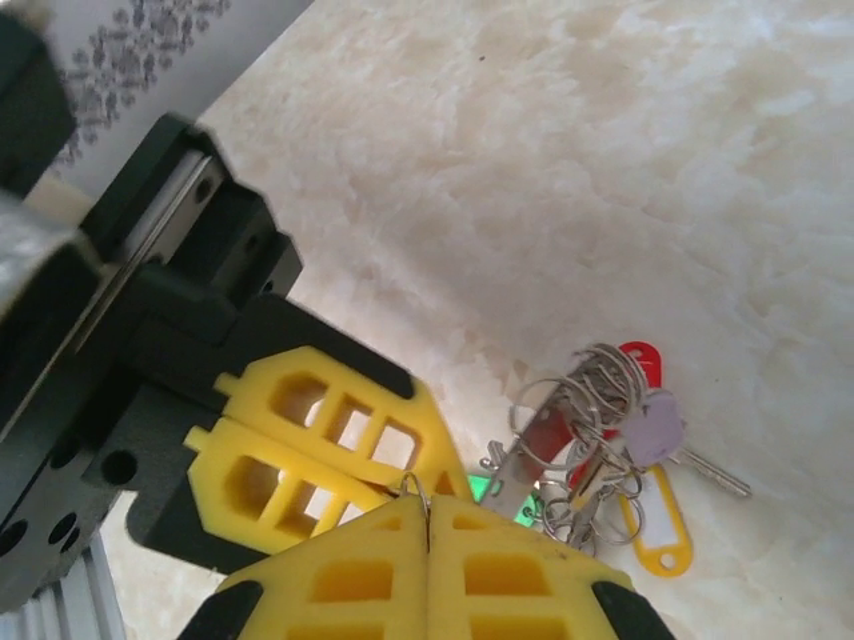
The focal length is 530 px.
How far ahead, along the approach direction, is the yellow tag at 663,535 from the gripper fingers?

Roughly 89 millimetres ahead of the tips.

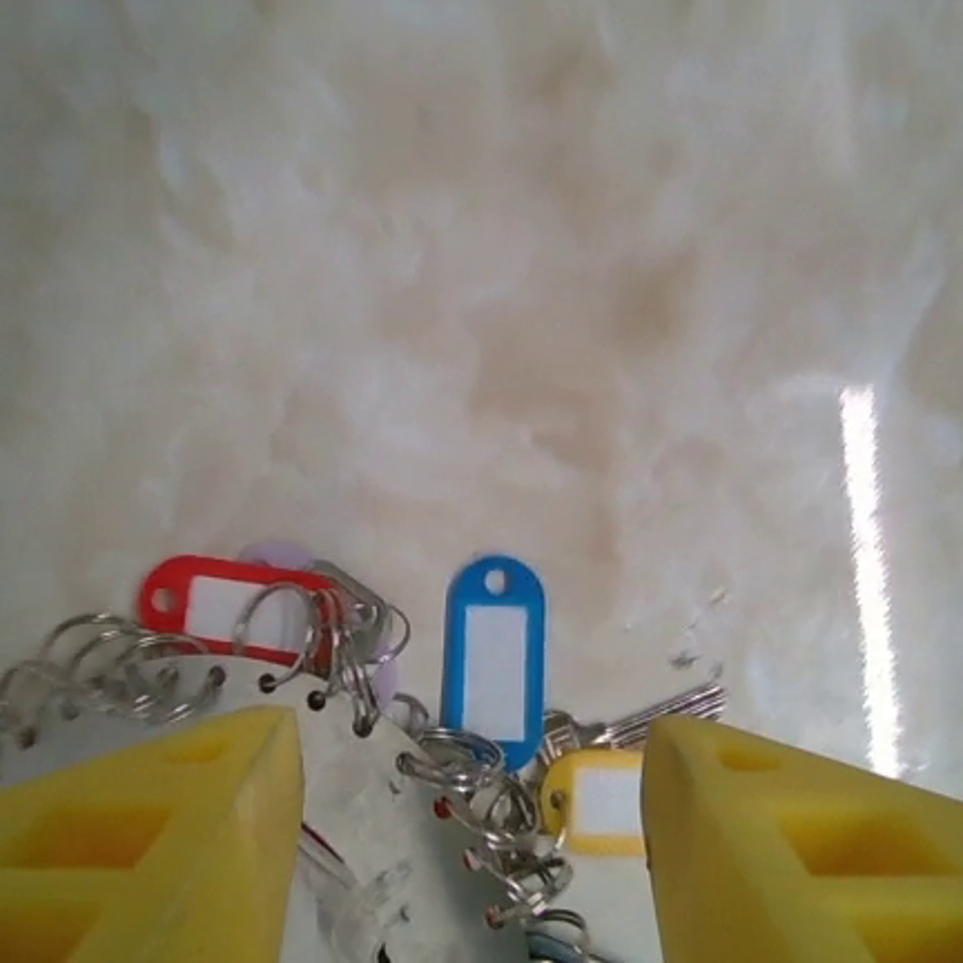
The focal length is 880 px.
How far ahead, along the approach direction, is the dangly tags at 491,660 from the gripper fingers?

Roughly 91 millimetres ahead of the tips.

